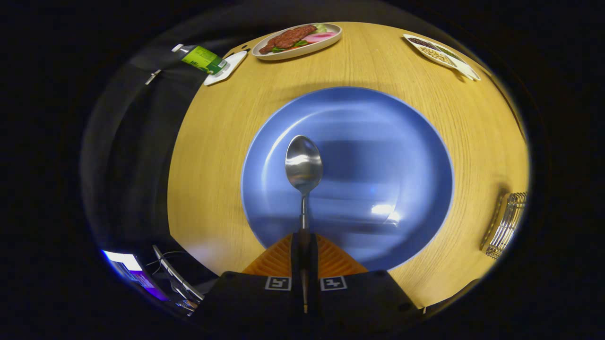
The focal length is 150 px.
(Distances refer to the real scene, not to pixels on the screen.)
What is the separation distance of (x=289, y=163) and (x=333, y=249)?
0.339 feet

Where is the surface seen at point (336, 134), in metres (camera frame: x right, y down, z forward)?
(0.031, -0.051, 0.155)

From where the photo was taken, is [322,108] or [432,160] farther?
[322,108]

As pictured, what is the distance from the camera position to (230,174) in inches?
8.33

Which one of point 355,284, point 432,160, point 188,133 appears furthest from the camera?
point 188,133

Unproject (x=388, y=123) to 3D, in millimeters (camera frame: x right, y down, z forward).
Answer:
(85, -63, 135)

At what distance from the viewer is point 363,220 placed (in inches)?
5.37

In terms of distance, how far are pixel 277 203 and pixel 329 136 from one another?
0.329ft

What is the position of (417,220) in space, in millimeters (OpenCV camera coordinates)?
(105, 48, 114)

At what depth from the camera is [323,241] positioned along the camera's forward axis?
12.0 centimetres

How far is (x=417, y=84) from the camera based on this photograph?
0.429ft

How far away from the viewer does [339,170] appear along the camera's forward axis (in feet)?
0.49

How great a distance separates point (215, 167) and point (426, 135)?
0.957ft

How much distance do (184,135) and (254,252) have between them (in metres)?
0.37

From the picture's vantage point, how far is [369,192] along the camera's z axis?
140 millimetres

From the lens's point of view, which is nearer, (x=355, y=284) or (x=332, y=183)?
(x=355, y=284)

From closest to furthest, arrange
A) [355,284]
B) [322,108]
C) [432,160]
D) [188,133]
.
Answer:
[355,284] < [432,160] < [322,108] < [188,133]

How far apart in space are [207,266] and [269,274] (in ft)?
0.92

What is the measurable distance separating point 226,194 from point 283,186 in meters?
0.11

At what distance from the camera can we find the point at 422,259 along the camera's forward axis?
4.27 inches

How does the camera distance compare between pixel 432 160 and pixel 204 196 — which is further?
pixel 204 196

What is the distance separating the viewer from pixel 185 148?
0.935ft

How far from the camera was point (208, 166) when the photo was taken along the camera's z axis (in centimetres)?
23.6
